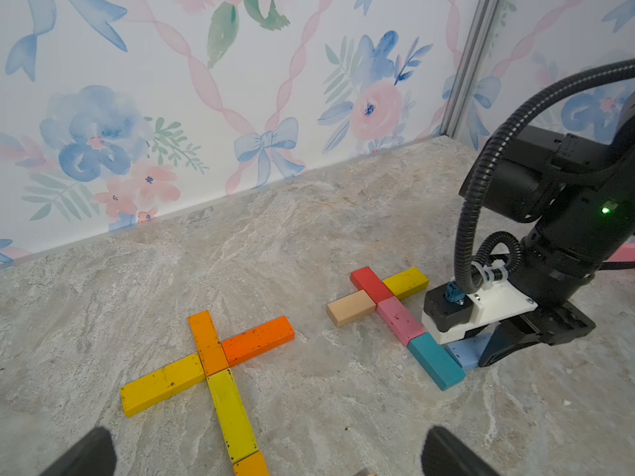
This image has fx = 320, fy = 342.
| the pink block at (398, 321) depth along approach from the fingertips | 27.0 centimeters |
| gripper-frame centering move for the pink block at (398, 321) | 16.3 centimeters right; 17.0 centimeters down |
